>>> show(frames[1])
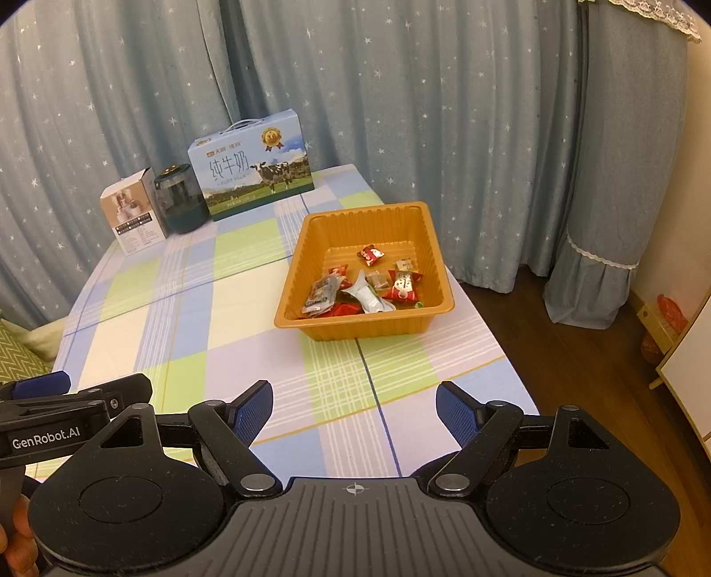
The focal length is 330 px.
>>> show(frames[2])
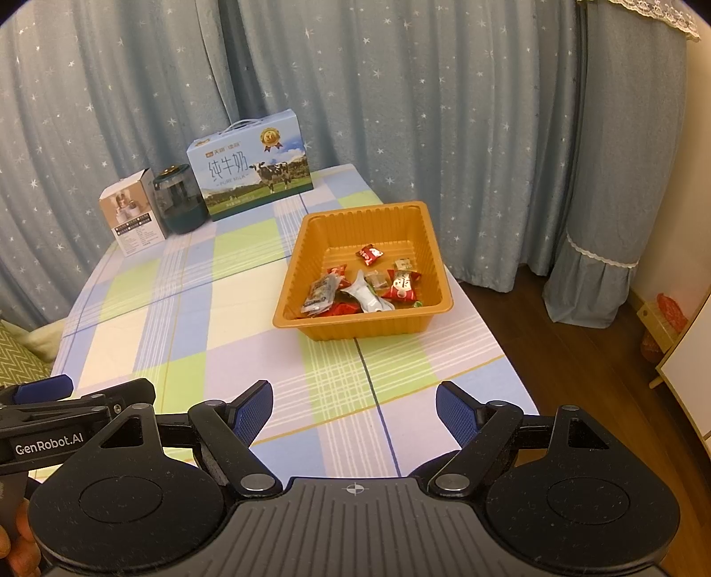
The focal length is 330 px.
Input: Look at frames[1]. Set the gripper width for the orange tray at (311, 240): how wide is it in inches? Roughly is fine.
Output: about 8 inches
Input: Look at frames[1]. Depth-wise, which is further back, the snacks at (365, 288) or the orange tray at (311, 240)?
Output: the orange tray
